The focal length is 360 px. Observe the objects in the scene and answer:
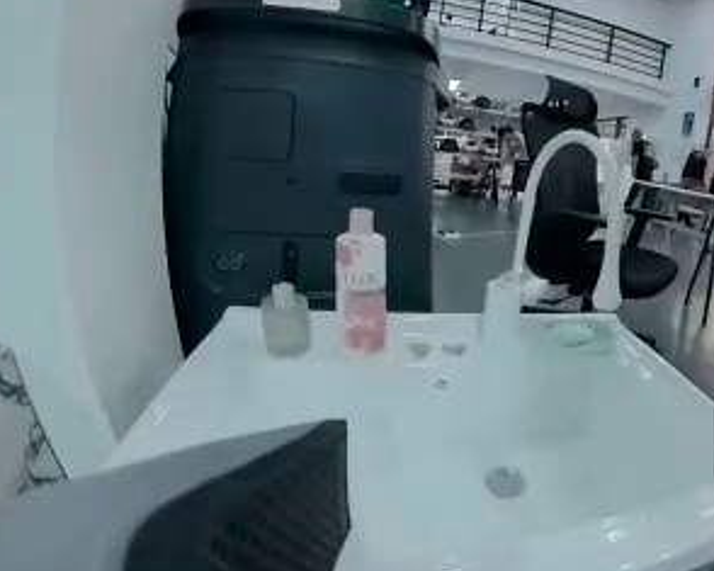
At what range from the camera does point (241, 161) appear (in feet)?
2.281

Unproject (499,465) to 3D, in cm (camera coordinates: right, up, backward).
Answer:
(13.4, -19.4, -35.2)

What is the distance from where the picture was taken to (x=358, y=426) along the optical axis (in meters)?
0.435

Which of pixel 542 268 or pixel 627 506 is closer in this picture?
pixel 627 506

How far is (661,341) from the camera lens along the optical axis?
140.8cm

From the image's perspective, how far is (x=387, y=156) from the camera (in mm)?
694

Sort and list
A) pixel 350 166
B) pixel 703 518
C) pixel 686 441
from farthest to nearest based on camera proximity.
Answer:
pixel 350 166 → pixel 686 441 → pixel 703 518

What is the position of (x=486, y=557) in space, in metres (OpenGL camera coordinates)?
(0.084, -0.228, -0.259)

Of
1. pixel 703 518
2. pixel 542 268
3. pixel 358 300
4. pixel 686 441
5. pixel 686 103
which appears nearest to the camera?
pixel 703 518

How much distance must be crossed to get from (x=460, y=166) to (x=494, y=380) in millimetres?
5437

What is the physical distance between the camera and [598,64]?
4.529 metres

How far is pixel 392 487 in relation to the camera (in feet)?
1.153

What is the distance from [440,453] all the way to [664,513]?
0.777 ft

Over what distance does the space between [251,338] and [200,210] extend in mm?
284

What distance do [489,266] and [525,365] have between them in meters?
2.347

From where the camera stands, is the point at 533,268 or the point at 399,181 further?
the point at 533,268

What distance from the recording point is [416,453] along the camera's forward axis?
1.276 ft

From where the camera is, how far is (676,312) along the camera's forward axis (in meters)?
1.631

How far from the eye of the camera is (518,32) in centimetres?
461.3

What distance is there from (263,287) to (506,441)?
543 mm

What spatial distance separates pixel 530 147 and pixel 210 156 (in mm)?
1058

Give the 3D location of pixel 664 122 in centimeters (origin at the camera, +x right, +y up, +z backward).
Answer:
(542.1, 309.8, -469.7)

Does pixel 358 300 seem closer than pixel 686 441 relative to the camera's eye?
No
